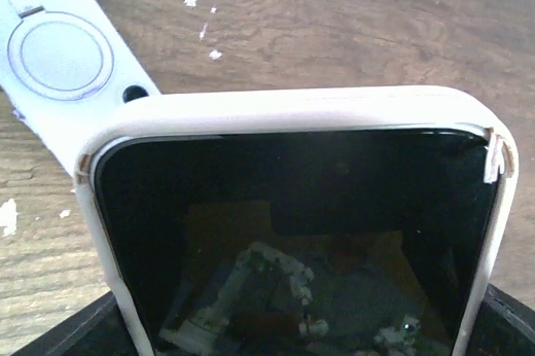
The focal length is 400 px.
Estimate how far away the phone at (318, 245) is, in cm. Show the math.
Real span ≈ 7.4 cm
Edge pixels: (96, 246), (498, 245)
Apparent span = √((498 - 96)² + (246 - 245)²) = 402 px
Distance = focal length · real span / apparent span = 400 · 7.4 / 402 = 7.4 cm
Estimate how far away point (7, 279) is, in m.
0.230
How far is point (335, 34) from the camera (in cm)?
37.0
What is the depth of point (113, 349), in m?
0.079
